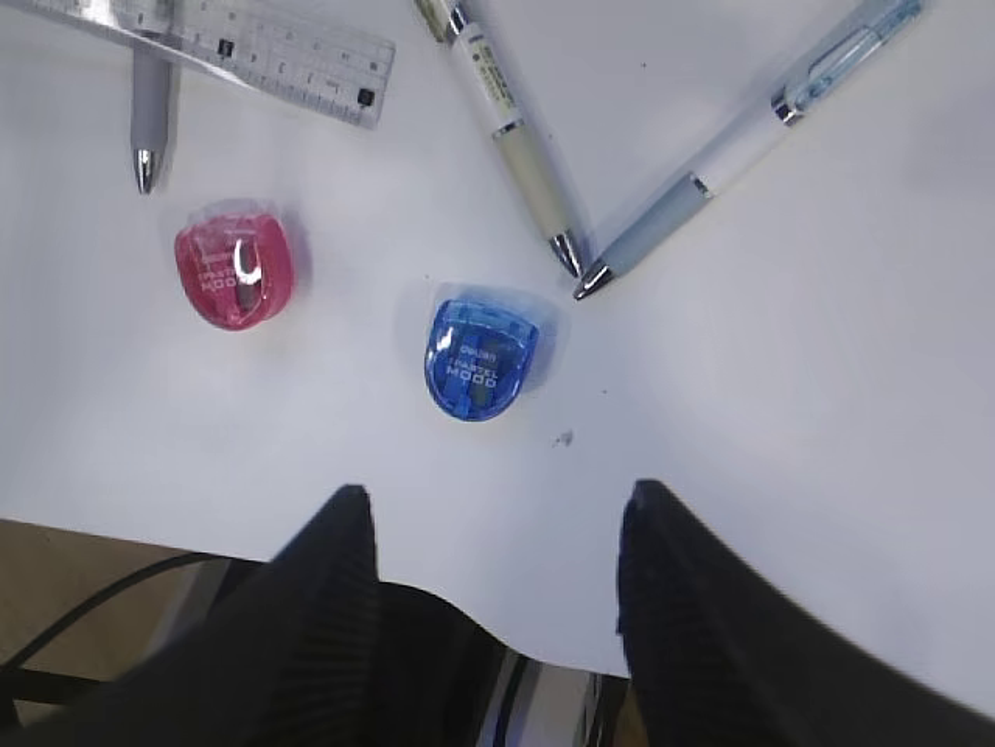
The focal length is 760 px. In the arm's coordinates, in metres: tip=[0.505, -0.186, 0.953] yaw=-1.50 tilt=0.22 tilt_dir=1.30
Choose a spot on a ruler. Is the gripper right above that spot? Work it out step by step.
Ruler: at (274, 47)
Spot straight below the gripper: (576, 267)
Error right in the image ≈ -0.107 m
Error up in the image ≈ 0.070 m
Image right, in the arm's axes = (cos(yaw), sin(yaw)) = (cos(-1.50), sin(-1.50)) = (0.071, -0.997)
Image up, in the arm's axes = (-sin(yaw), cos(yaw)) = (0.997, 0.071)
Move = error right * image right + error up * image up = -0.107 * (0.071, -0.997) + 0.070 * (0.997, 0.071) = (0.062, 0.112) m
Target = tip + move = (0.505, -0.186) + (0.062, 0.112) = (0.567, -0.074) m
Length of the move = sqrt(0.062^2 + 0.112^2) = 0.128 m
Lined up (within 0.02 m)? 0.128 >= 0.02, so no
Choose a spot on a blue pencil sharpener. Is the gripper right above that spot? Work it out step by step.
Blue pencil sharpener: at (482, 346)
Spot straight below the gripper: (576, 267)
Error right in the image ≈ -0.030 m
Error up in the image ≈ -0.026 m
Image right, in the arm's axes = (cos(yaw), sin(yaw)) = (cos(-1.50), sin(-1.50)) = (0.071, -0.997)
Image up, in the arm's axes = (-sin(yaw), cos(yaw)) = (0.997, 0.071)
Move = error right * image right + error up * image up = -0.030 * (0.071, -0.997) + (-0.026) * (0.997, 0.071) = (-0.028, 0.028) m
Target = tip + move = (0.505, -0.186) + (-0.028, 0.028) = (0.477, -0.158) m
Length of the move = sqrt((-0.028)^2 + 0.028^2) = 0.040 m
Lined up (within 0.02 m)? 0.040 >= 0.02, so no
